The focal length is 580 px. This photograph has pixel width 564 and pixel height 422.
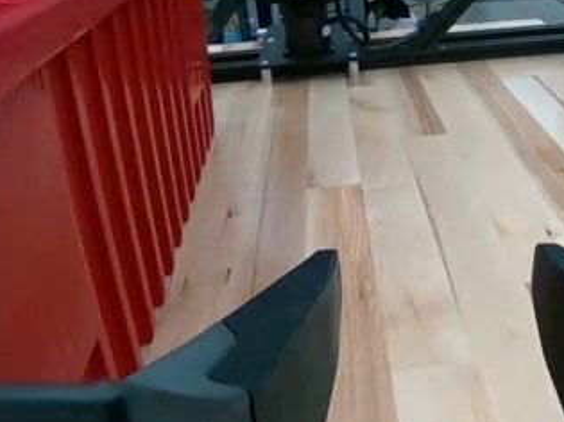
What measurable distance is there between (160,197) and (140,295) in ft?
0.22

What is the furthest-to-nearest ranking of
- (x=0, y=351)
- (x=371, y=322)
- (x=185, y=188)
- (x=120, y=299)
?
(x=185, y=188) > (x=371, y=322) > (x=120, y=299) > (x=0, y=351)

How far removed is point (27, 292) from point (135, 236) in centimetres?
11.7

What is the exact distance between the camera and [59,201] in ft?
0.69

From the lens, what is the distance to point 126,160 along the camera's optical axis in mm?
290

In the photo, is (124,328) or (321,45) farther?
(321,45)

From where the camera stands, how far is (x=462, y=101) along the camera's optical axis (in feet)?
1.99

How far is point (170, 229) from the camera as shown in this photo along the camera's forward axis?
0.39 metres

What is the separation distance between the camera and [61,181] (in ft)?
0.70

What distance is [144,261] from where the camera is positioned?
32.6cm

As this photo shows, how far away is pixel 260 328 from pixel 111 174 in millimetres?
209

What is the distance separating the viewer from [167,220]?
0.37 meters

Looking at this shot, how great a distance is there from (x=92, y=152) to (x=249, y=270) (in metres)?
0.17

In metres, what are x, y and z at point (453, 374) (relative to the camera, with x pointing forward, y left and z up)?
(0.288, -0.087, -0.083)

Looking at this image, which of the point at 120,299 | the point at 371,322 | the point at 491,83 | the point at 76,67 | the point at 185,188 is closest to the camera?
the point at 76,67

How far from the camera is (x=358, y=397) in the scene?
0.941 feet

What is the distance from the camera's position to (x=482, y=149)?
49.7cm

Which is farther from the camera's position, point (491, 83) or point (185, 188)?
point (491, 83)

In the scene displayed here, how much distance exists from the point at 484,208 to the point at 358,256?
4.21 inches

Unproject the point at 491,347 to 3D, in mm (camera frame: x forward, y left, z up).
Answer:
(298, -111, -73)

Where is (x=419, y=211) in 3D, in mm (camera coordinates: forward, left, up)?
(423, -103, -1)

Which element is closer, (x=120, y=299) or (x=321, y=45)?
(x=120, y=299)

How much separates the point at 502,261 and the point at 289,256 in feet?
0.46
